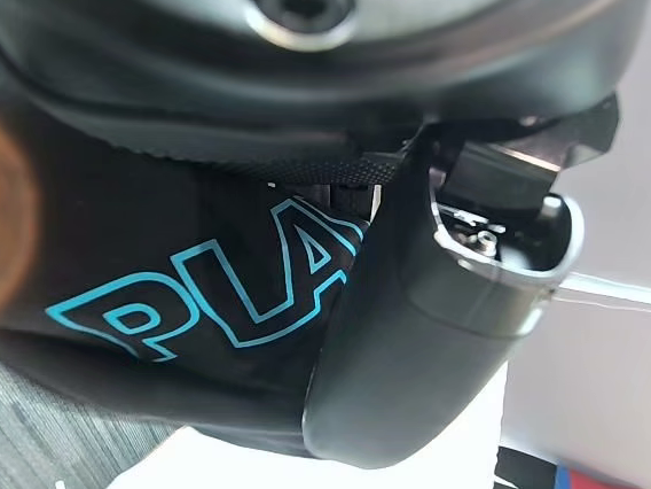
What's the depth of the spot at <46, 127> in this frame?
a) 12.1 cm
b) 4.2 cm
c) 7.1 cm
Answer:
c
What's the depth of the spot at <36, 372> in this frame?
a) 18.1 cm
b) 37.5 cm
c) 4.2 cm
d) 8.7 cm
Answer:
d
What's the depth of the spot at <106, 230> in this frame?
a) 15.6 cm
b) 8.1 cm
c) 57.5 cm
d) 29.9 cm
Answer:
b
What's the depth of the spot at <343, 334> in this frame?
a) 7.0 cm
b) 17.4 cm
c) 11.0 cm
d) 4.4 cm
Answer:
a
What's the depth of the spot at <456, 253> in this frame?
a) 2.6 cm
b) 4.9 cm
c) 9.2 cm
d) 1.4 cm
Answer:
b
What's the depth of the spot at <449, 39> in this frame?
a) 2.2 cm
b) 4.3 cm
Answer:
b
